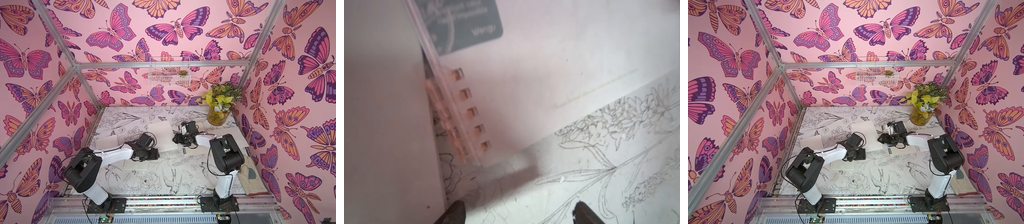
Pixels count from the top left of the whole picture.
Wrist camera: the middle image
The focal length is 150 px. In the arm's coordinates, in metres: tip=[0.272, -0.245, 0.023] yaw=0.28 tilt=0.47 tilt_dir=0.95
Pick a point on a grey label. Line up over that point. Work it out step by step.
Grey label: at (464, 18)
Where the gripper would land: (514, 198)
Offset right in the picture ≈ -0.024 m
Offset up in the picture ≈ 0.100 m
Picture right, in the arm's axes = (cos(yaw), sin(yaw)) = (cos(0.28), sin(0.28)) = (0.961, 0.276)
Picture up, in the arm's axes = (-sin(yaw), cos(yaw)) = (-0.276, 0.961)
Move = offset right × picture right + offset up × picture up = -0.024 × (0.961, 0.276) + 0.100 × (-0.276, 0.961) = (-0.051, 0.089) m
Target = tip + move = (0.272, -0.245) + (-0.051, 0.089) = (0.221, -0.156) m
Length of the move = √((-0.051)² + 0.089²) = 0.103 m
Lined up to begin with (within 0.02 m)? 0.103 ≥ 0.02, so no
